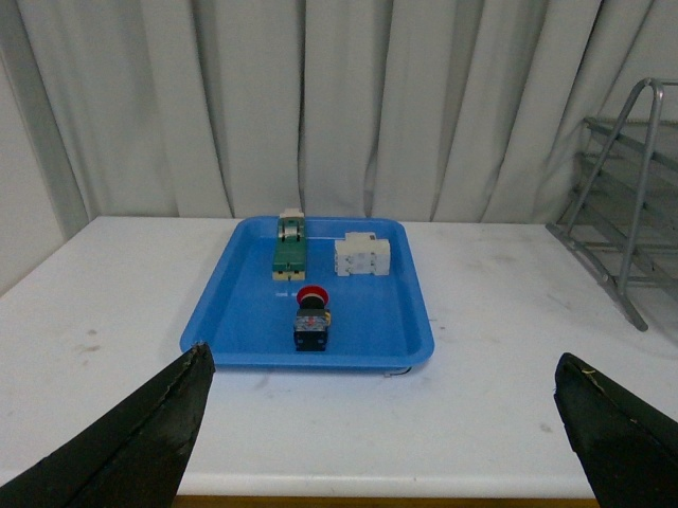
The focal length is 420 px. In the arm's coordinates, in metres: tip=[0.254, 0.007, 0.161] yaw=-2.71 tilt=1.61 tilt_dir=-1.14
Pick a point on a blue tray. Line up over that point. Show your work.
Blue tray: at (244, 314)
Going straight down, the gripper lands: below the picture
Offset right in the picture: about -0.118 m
Offset up in the picture: about 0.346 m
Picture right, in the arm's axes = (cos(yaw), sin(yaw)) = (cos(-2.71), sin(-2.71)) = (-0.908, -0.418)
Picture up, in the arm's axes = (-sin(yaw), cos(yaw)) = (0.418, -0.908)
Move = offset right * picture right + offset up * picture up = -0.118 * (-0.908, -0.418) + 0.346 * (0.418, -0.908) = (0.252, -0.265) m
Goal = tip + move = (0.254, 0.007) + (0.252, -0.265) = (0.506, -0.258) m
Length of the move = sqrt(0.252^2 + (-0.265)^2) = 0.366 m
Lined up already (within 0.02 m)? 0.366 >= 0.02, so no
